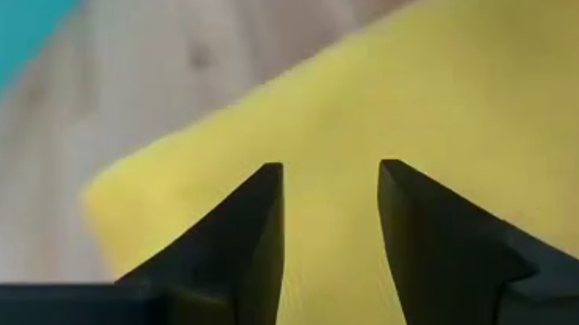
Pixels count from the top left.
(1) Vertically, in the tool's frame, how far is it from the tool tip's line to the yellow towel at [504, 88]?
Solution: 0.9 cm up
(2) How much do the fingers need to go left or right to get in line with the yellow towel?
Solution: 5.2 cm to the right
